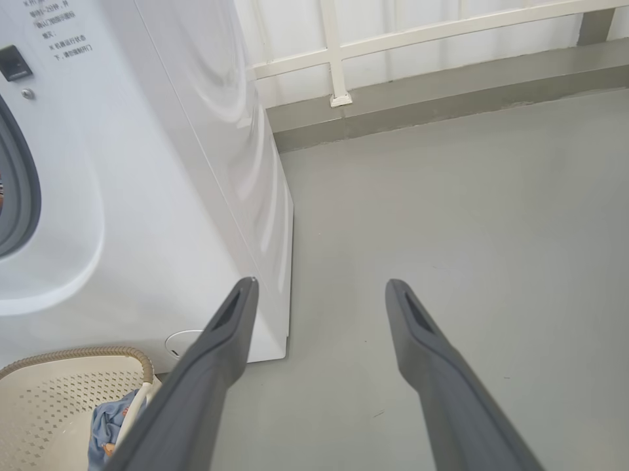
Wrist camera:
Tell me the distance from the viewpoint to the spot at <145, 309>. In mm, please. About 391 mm
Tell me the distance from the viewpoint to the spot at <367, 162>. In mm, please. About 877 mm
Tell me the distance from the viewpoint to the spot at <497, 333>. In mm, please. About 452 mm
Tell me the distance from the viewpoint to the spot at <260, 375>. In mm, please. About 487 mm
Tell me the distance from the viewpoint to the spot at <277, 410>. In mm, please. About 444 mm
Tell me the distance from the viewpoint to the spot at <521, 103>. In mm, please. About 912 mm
